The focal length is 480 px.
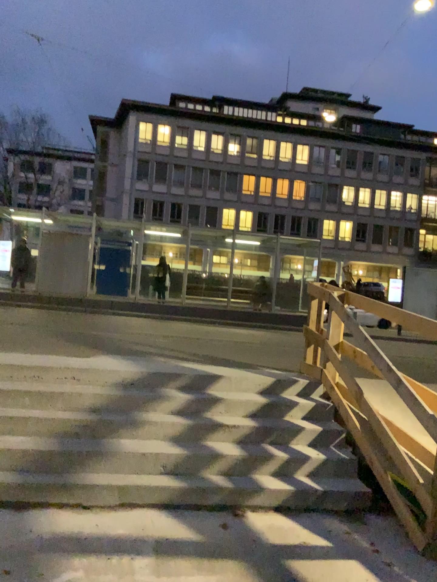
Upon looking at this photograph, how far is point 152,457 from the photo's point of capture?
395 cm

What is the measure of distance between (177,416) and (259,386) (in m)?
0.96

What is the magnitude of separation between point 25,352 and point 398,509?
146 inches

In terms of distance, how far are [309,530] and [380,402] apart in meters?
1.28

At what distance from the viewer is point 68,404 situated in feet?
14.1

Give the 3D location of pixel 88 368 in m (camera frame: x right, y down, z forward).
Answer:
(-1.27, 0.82, 4.75)

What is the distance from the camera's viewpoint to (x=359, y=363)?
4457mm

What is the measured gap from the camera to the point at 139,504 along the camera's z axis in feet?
11.5

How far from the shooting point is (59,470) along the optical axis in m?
3.66

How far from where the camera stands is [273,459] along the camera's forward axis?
4133mm

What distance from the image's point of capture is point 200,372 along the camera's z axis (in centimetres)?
495

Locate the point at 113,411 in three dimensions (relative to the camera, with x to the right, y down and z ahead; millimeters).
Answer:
(-928, 1135, 4309)

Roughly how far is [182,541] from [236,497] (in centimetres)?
67

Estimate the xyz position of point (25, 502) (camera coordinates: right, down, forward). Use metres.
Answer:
(-1.37, 1.55, 3.43)

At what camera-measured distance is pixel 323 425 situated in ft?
15.0

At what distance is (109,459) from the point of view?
3844 millimetres
